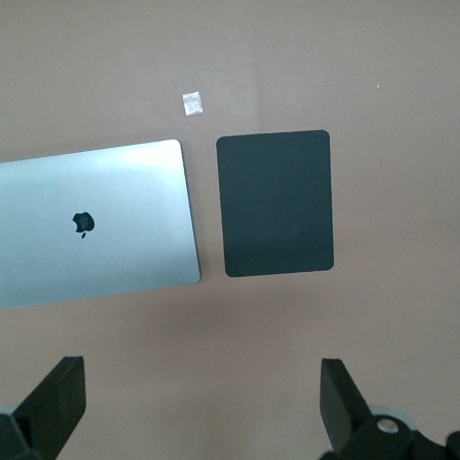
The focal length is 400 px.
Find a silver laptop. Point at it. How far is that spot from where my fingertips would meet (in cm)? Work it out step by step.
Where the fingertips would meet: pixel (203, 367), depth ~ 16.4 cm
Silver laptop: pixel (84, 224), depth ~ 57.2 cm
Forward = object depth - fingertip depth = 57.2 - 16.4 = 40.8 cm
Right of the fingertips ~ -19.6 cm
Down from the fingertips ~ -5.0 cm
Distance = sqrt(forward**2 + right**2 + down**2) = sqrt(40.8**2 + (-19.6)**2 + (-5.0)**2) = 45.5 cm
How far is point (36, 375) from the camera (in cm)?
61.8
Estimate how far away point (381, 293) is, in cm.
61.0
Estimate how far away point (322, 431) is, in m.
0.642
